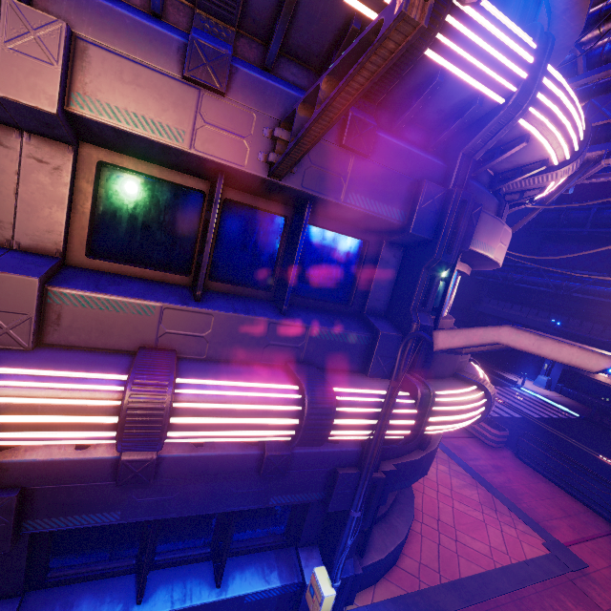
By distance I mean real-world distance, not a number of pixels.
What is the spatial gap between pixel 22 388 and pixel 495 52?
574 centimetres

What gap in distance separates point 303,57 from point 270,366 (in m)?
3.80

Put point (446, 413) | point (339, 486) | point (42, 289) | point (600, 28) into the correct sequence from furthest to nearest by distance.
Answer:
point (600, 28) > point (339, 486) > point (446, 413) > point (42, 289)

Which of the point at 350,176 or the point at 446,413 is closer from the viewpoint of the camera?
the point at 350,176

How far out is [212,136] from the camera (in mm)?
3330

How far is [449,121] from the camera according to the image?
4180 mm

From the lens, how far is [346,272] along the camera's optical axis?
16.8 feet

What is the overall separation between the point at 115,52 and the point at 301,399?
3982mm

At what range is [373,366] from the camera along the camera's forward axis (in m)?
4.73

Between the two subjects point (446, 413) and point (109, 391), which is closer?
point (109, 391)

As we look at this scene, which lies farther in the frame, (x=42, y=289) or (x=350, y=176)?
(x=350, y=176)

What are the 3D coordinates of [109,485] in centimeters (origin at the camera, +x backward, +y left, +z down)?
(-383, 246, 225)

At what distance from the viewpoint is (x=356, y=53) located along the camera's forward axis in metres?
2.04

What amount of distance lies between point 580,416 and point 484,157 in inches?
1035

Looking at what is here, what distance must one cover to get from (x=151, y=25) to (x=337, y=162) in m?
2.29

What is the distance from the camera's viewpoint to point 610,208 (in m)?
28.9

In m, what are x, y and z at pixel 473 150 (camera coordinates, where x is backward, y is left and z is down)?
(-4.33, -2.38, -2.20)

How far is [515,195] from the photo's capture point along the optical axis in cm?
640

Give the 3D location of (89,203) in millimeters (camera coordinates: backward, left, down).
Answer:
(-3512, 2486, -1169)

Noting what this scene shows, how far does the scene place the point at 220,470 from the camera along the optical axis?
4.33m

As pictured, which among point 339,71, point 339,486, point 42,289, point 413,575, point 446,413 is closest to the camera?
point 339,71

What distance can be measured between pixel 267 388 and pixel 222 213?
2.43 meters

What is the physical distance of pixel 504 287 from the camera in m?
32.9
